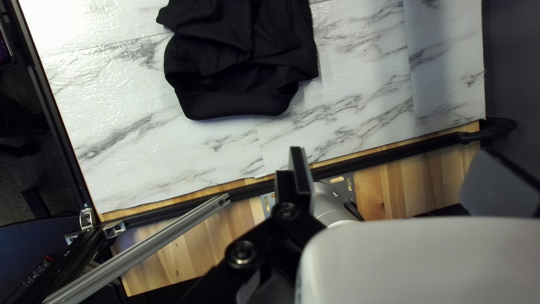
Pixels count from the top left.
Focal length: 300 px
**Question:** What distance separates point [456, 251] from the camera?
a: 28 mm
b: 44 mm
c: 106 mm
d: 68 mm
**Answer:** d

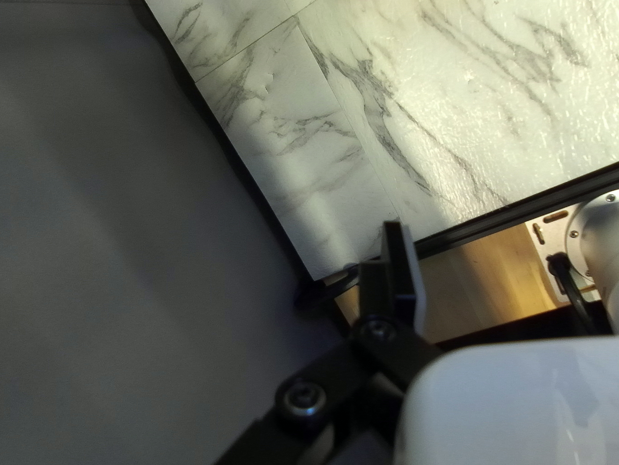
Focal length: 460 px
**Question:** What distance separates point [461, 445] from the camera?
a: 7 mm
b: 15 mm
c: 32 mm
d: 66 mm
**Answer:** d

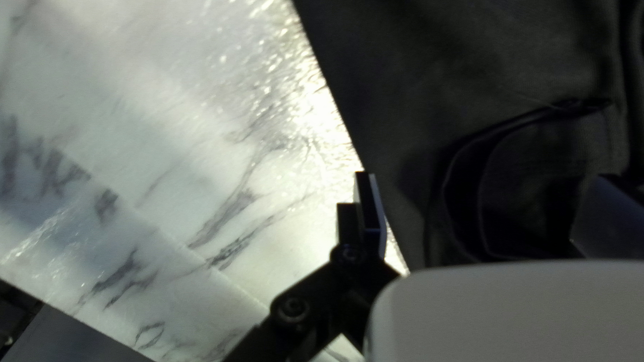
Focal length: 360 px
**Question:** What distance separates point [417, 178] from the camera?
a: 268 mm
b: 122 mm
c: 83 mm
d: 181 mm
**Answer:** d

